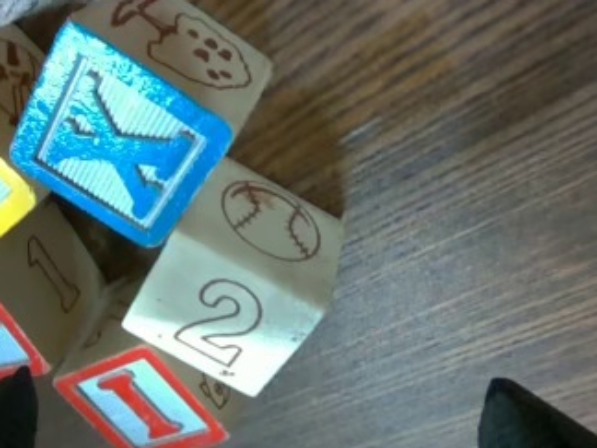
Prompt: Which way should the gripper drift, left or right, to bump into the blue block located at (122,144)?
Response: Left

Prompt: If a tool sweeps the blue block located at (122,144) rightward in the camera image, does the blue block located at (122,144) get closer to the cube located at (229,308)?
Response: Yes

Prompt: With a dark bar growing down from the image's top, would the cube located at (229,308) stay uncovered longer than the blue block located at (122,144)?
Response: Yes

